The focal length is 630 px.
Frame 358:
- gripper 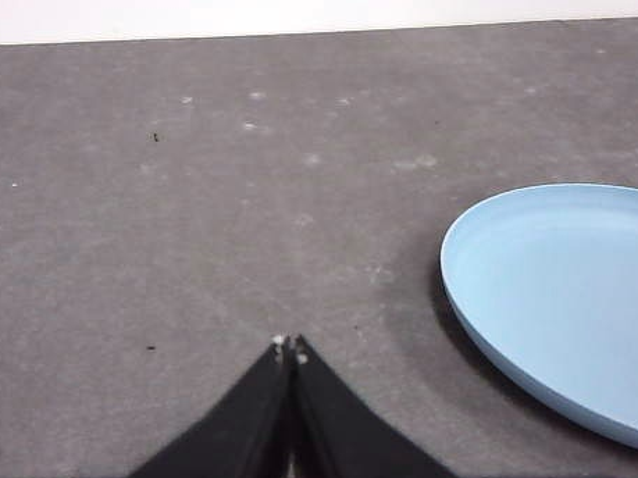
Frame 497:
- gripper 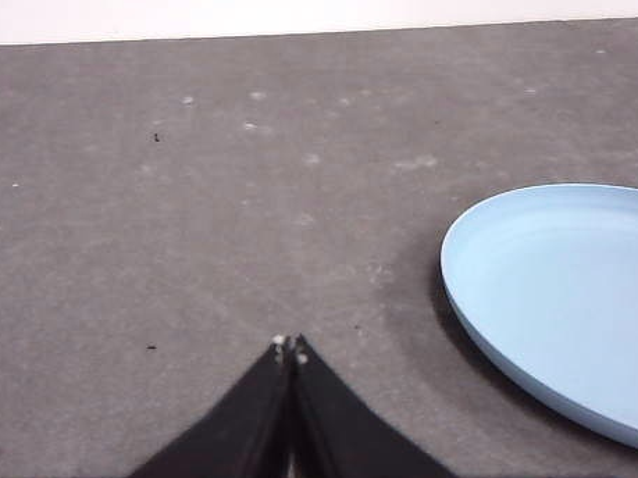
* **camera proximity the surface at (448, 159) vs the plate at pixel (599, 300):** plate at pixel (599, 300)
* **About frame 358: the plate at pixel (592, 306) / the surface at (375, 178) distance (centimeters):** 17.5
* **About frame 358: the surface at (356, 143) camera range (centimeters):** 50.2
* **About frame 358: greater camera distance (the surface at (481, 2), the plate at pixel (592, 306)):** surface at (481, 2)
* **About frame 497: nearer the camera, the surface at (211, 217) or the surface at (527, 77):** surface at (211, 217)
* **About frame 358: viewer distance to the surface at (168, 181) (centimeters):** 43.8
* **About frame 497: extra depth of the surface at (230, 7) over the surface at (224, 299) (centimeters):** 39.9
